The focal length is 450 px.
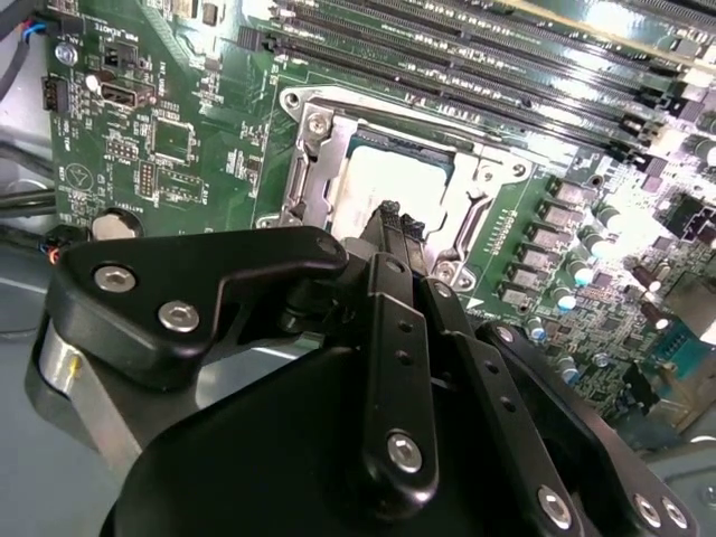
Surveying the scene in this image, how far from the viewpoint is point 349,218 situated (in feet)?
0.61

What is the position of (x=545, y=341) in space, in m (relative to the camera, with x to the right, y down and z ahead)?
(0.092, 0.037, 0.216)

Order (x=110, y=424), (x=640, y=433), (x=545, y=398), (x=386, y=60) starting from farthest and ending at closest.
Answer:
(x=640, y=433) > (x=386, y=60) > (x=545, y=398) > (x=110, y=424)

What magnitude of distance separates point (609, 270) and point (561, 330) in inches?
1.44

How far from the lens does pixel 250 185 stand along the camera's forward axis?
0.622 feet

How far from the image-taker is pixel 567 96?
162 millimetres

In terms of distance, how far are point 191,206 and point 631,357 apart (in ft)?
0.73

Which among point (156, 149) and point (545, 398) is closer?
point (545, 398)

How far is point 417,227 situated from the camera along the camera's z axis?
158 millimetres

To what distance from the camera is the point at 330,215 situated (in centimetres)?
18.6

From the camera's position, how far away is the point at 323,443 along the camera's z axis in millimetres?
67

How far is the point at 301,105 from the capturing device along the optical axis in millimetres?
170

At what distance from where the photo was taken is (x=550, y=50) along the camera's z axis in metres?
0.15

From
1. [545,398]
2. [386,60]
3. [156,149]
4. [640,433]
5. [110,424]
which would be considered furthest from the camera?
[640,433]

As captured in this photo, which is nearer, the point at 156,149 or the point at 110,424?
the point at 110,424

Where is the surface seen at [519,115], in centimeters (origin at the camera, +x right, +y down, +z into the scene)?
(6.2, -5.7, 16.6)

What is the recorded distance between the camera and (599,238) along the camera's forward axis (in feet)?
0.60

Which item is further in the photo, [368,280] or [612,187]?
[612,187]

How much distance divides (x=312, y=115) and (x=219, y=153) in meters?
0.04

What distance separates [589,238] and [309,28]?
5.51 inches

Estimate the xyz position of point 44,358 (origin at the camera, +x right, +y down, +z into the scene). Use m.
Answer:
(-0.053, 0.016, 0.074)

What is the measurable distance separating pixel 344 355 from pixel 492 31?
12.9 cm

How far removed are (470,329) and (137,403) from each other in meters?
0.08
